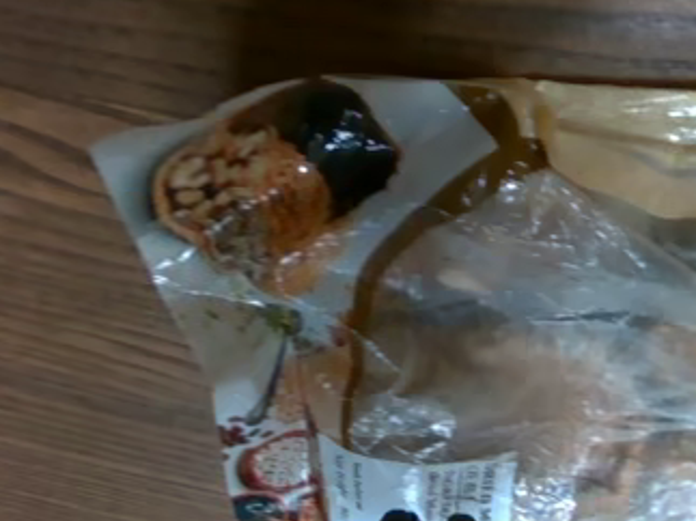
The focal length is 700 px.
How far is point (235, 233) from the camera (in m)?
0.101
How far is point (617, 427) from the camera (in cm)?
11.7
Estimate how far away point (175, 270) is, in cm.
10.7
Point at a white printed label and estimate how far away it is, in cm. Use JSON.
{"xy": [371, 485], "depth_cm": 12.8}
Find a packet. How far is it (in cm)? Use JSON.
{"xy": [677, 328], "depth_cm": 10.6}
